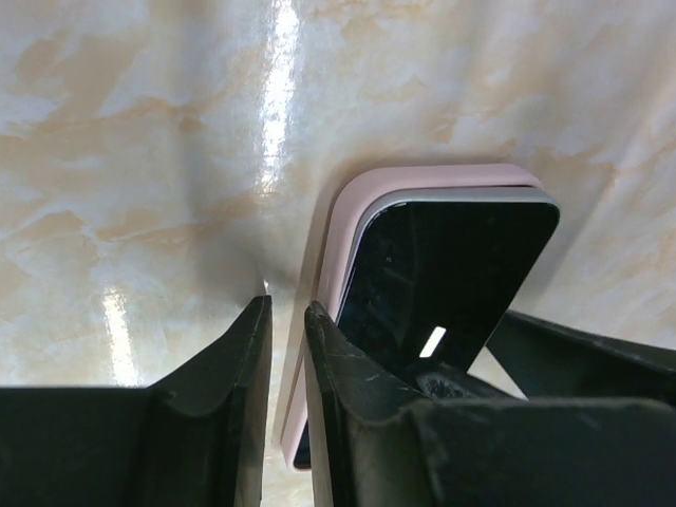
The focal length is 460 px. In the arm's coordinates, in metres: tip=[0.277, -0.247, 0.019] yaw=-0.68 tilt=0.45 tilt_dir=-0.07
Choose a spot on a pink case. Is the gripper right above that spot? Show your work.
Pink case: pixel (334, 245)
Going straight down, the gripper lands at: (277, 301)
Error right in the image ≈ 0.014 m
Error up in the image ≈ 0.026 m
Image right, in the arm's axes = (cos(yaw), sin(yaw)) = (cos(-0.68), sin(-0.68)) = (0.778, -0.629)
Image up, in the arm's axes = (-sin(yaw), cos(yaw)) = (0.629, 0.778)
Move = error right × image right + error up × image up = 0.014 × (0.778, -0.629) + 0.026 × (0.629, 0.778) = (0.027, 0.011) m
Goal = tip + move = (0.277, -0.247) + (0.027, 0.011) = (0.304, -0.236) m
Distance to move = √(0.027² + 0.011²) = 0.029 m
Lined up (within 0.02 m)? 0.029 ≥ 0.02, so no
